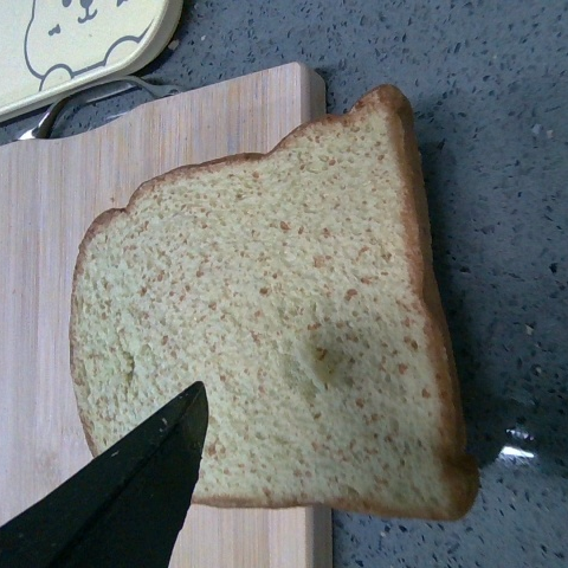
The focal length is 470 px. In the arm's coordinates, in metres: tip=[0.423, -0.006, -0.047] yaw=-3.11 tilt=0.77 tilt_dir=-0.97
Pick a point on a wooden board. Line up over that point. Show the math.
Wooden board: pixel (40, 189)
Going straight down, the gripper lands at: (426, 385)
Gap right in the picture ≈ -0.191 m
Gap up in the picture ≈ 0.079 m
Picture right, in the arm's axes = (cos(yaw), sin(yaw)) = (cos(-3.11), sin(-3.11)) = (-1.000, -0.032)
Picture up, in the arm's axes = (-sin(yaw), cos(yaw)) = (0.032, -1.000)
Move = gap right × picture right + gap up × picture up = -0.191 × (-1.000, -0.032) + 0.079 × (0.032, -1.000) = (0.194, -0.073) m
Goal = tip + move = (0.423, -0.006) + (0.194, -0.073) = (0.617, -0.079) m
Length of the move = √(0.194² + (-0.073)²) = 0.207 m
Lined up before the move (within 0.02 m)? 0.207 ≥ 0.02, so no
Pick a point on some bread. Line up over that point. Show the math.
Bread: pixel (270, 278)
Going straight down, the gripper lands at: (426, 385)
Gap right in the picture ≈ -0.047 m
Gap up in the picture ≈ 0.030 m
Picture right, in the arm's axes = (cos(yaw), sin(yaw)) = (cos(-3.11), sin(-3.11)) = (-1.000, -0.032)
Picture up, in the arm's axes = (-sin(yaw), cos(yaw)) = (0.032, -1.000)
Move = gap right × picture right + gap up × picture up = -0.047 × (-1.000, -0.032) + 0.030 × (0.032, -1.000) = (0.048, -0.028) m
Goal = tip + move = (0.423, -0.006) + (0.048, -0.028) = (0.471, -0.034) m
Length of the move = √(0.048² + (-0.028)²) = 0.056 m
Lined up before the move (within 0.02 m)? 0.056 ≥ 0.02, so no
